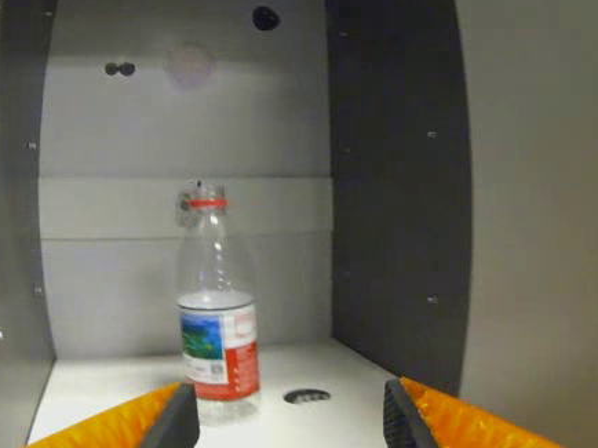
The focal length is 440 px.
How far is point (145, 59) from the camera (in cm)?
50.2
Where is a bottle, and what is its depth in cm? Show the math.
Position in the image: (218, 298)
Opposite edges: (177, 303), (254, 299)
Span in pixels = sqrt((254 - 177)^2 + (303 - 299)^2) = 77 px
Real span ≈ 6.2 cm
Distance = focal length * real span / span in pixels = 440 * 6.2 / 77 = 35.4 cm
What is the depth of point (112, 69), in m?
0.49
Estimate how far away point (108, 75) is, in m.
0.48
